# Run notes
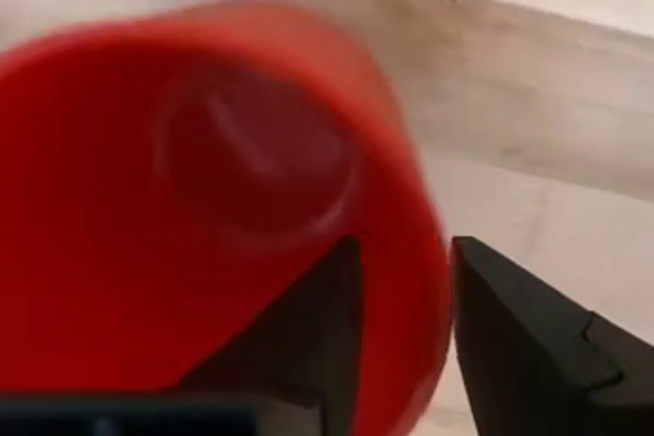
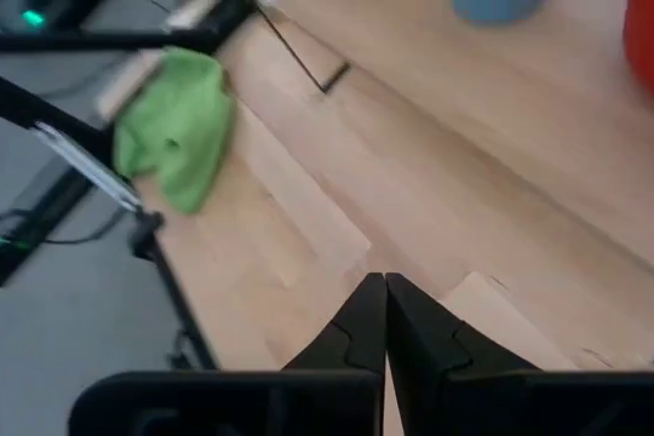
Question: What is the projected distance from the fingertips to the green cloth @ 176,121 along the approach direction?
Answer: approx. 38.6 centimetres

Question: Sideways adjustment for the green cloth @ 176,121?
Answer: left: 22.4 centimetres

